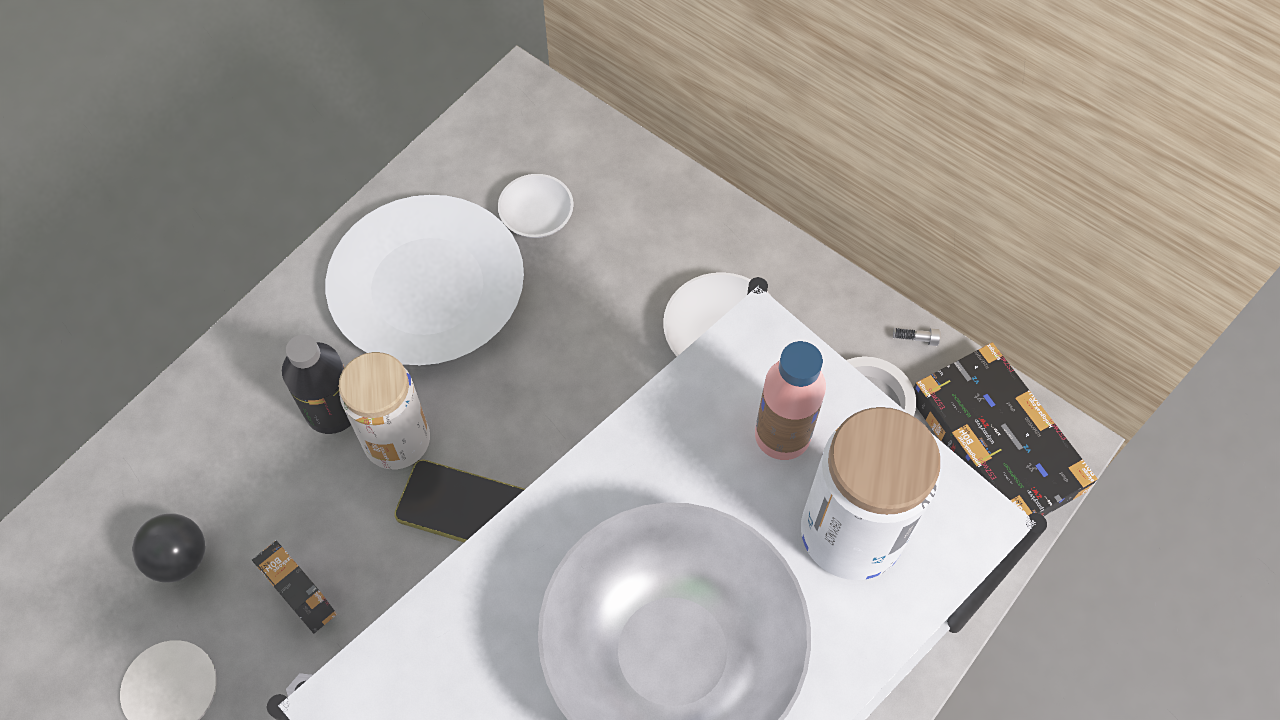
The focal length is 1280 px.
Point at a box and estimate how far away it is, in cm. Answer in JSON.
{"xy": [294, 586], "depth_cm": 118.1}
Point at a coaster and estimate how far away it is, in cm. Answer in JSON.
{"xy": [169, 683], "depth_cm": 121.6}
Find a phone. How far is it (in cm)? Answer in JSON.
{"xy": [451, 500], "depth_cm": 129.6}
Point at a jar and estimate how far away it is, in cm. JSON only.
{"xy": [870, 492], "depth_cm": 83.8}
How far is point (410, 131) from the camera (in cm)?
258.3
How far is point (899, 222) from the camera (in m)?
1.436
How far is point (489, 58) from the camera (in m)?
2.669
